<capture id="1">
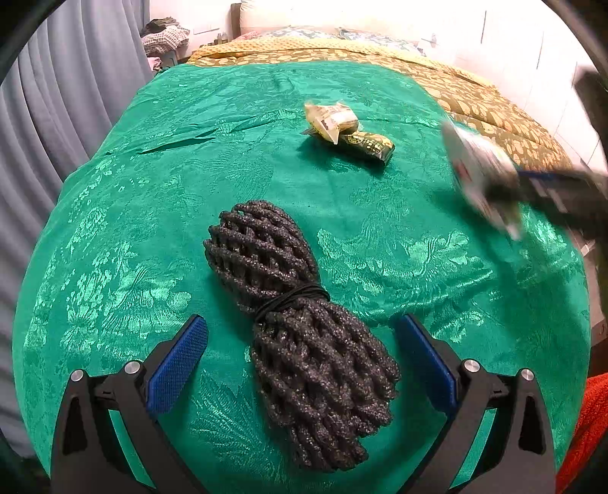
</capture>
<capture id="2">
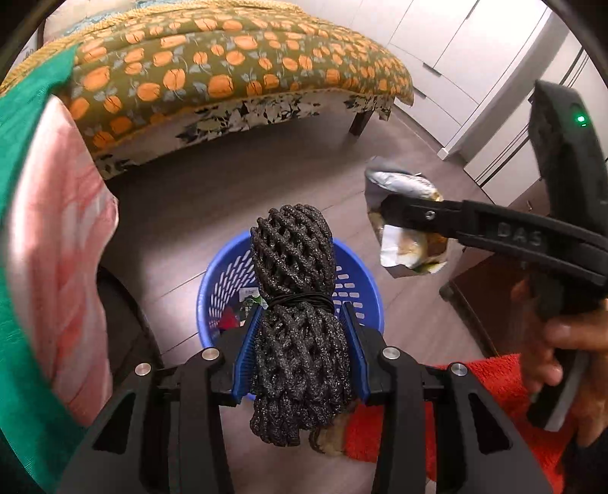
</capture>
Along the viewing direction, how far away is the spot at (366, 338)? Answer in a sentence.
The camera is separated from the spot at (366, 338) by 8.6 centimetres.

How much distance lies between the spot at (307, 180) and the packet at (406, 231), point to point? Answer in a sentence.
distance from the spot at (307, 180) to the packet at (406, 231) is roughly 66.7 centimetres

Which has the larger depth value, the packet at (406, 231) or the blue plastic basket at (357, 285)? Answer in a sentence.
From the camera's viewpoint, the farther of the packet at (406, 231) and the blue plastic basket at (357, 285) is the blue plastic basket.

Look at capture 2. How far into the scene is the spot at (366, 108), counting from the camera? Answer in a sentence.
The distance between the lens and the spot at (366, 108) is 80.3 centimetres.

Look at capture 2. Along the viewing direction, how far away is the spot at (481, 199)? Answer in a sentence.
The z-distance from the camera to the spot at (481, 199) is 126.7 centimetres.

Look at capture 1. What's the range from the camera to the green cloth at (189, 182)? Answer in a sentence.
The range from the camera to the green cloth at (189, 182) is 17.6 centimetres.

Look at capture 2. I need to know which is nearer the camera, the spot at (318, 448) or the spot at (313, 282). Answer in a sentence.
The nearer to the camera, of the spot at (318, 448) and the spot at (313, 282), is the spot at (313, 282).

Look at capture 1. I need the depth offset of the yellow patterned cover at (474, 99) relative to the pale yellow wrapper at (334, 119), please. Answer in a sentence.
The depth of the yellow patterned cover at (474, 99) exceeds that of the pale yellow wrapper at (334, 119) by 29.3 centimetres.

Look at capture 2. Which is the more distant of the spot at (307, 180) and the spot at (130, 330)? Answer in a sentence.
Depth comparison of the spot at (307, 180) and the spot at (130, 330): the farther is the spot at (307, 180).

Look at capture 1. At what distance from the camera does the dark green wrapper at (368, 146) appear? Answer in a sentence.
The camera sees the dark green wrapper at (368, 146) at a depth of 17.8 centimetres.

